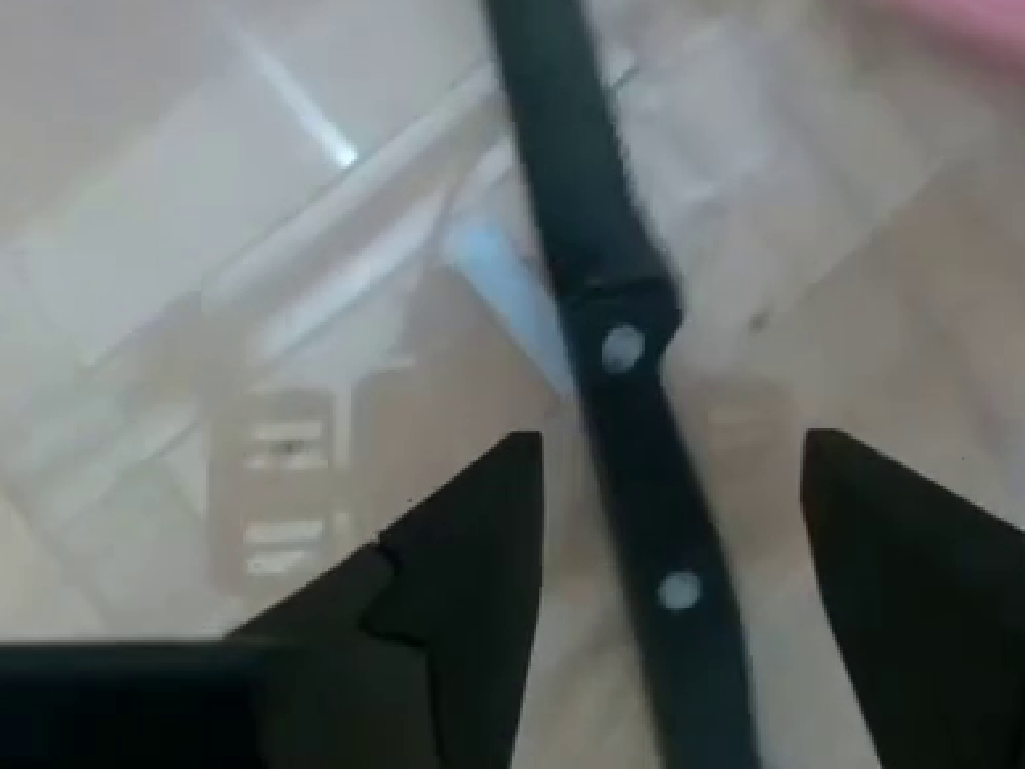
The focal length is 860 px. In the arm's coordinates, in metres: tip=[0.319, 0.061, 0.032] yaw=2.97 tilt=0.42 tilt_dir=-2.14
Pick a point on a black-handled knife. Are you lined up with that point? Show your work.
Black-handled knife: at (582, 278)
Spot straight below the gripper: (619, 436)
Offset right in the picture ≈ -0.006 m
Offset up in the picture ≈ 0.025 m
Picture right, in the arm's axes = (cos(yaw), sin(yaw)) = (cos(2.97), sin(2.97)) = (-0.985, 0.171)
Picture up, in the arm's axes = (-sin(yaw), cos(yaw)) = (-0.171, -0.985)
Move = offset right * picture right + offset up * picture up = -0.006 * (-0.985, 0.171) + 0.025 * (-0.171, -0.985) = (0.002, -0.026) m
Target = tip + move = (0.319, 0.061) + (0.002, -0.026) = (0.321, 0.035) m
Length of the move = sqrt(0.002^2 + (-0.026)^2) = 0.026 m
Lined up (within 0.02 m)? 0.026 >= 0.02, so no
